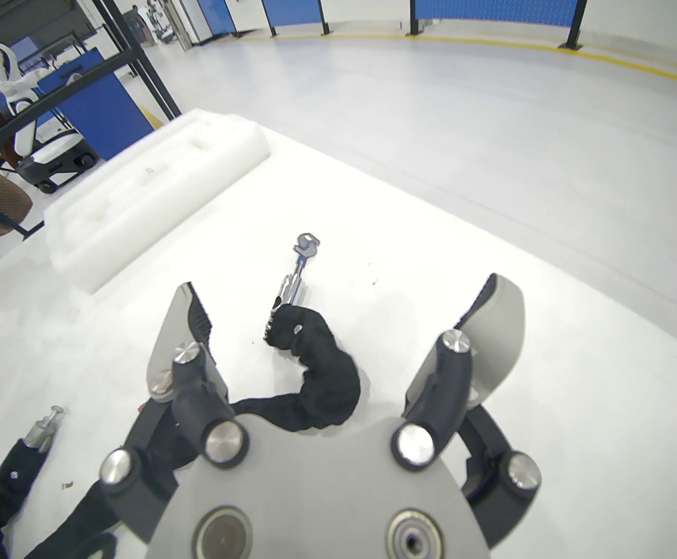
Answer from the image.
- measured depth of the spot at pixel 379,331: 19.1 centimetres
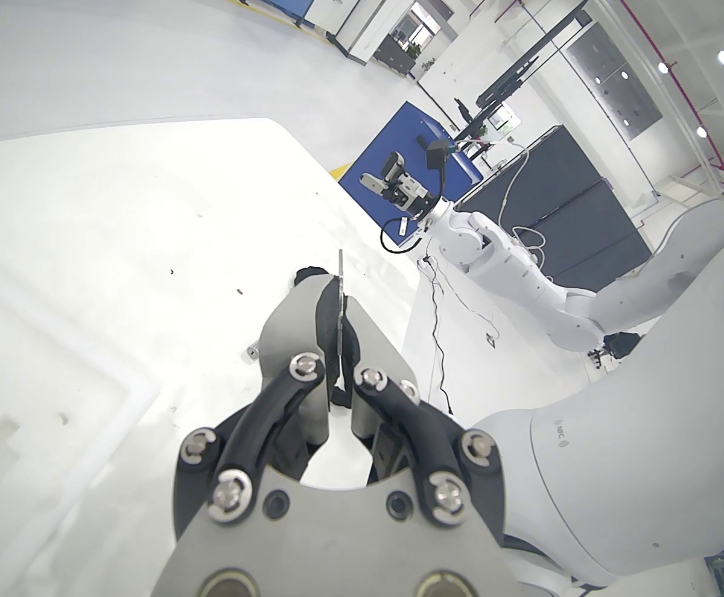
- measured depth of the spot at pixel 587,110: 518.0 centimetres
